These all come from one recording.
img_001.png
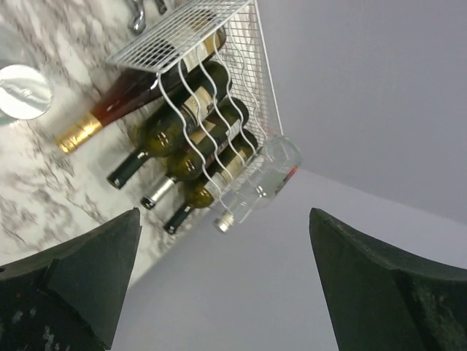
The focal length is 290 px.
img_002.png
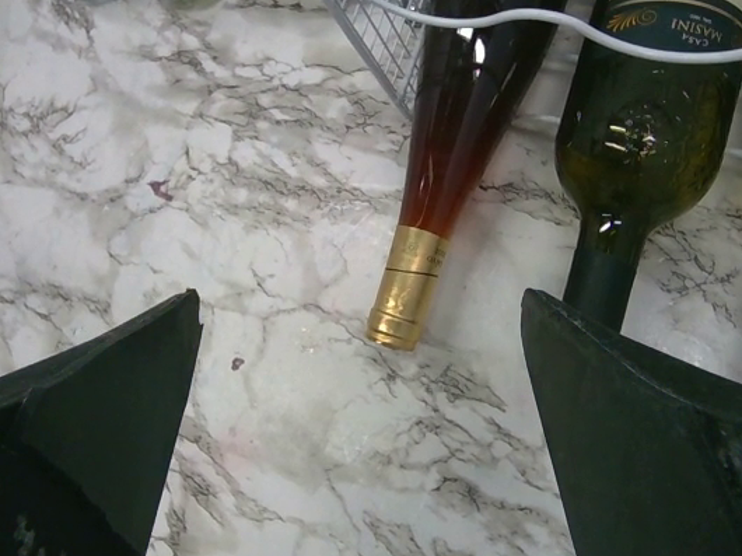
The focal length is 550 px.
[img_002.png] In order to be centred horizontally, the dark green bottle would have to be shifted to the left.
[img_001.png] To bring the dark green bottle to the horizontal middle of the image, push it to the right.
